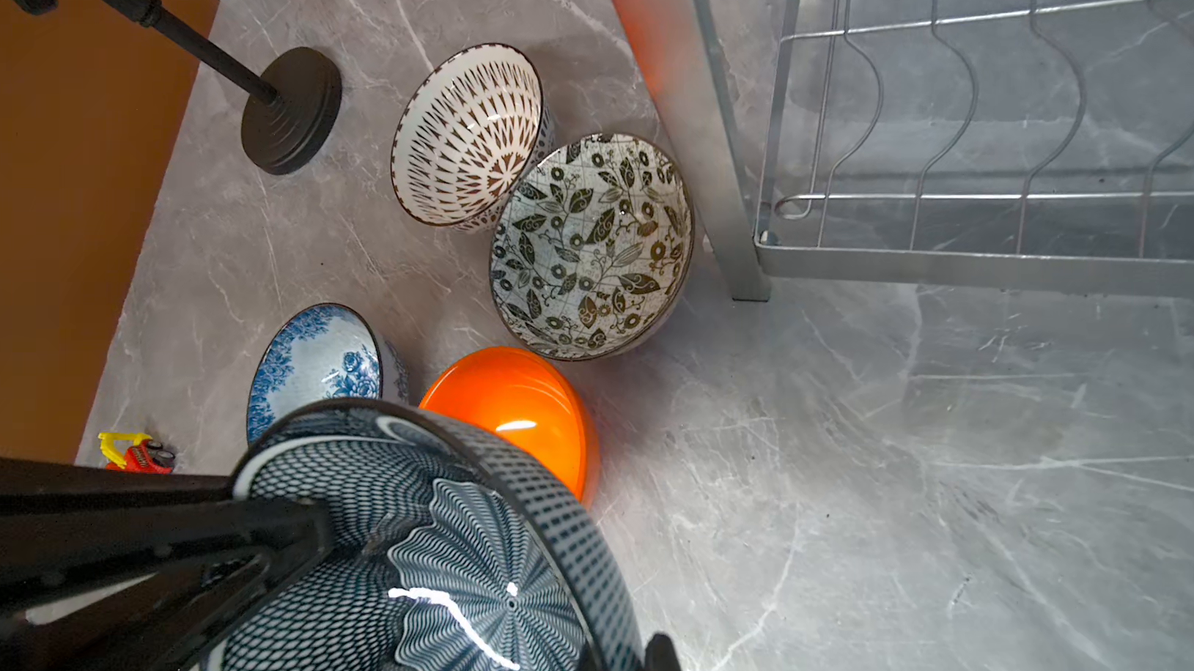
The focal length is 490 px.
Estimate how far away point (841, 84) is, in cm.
27.9
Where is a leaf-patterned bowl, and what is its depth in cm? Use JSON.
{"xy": [594, 236], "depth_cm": 30.3}
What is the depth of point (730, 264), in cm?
23.4
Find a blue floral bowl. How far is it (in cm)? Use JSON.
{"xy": [325, 358], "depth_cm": 35.1}
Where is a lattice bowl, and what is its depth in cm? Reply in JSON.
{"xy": [477, 123], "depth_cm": 34.2}
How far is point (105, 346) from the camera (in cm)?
50.8
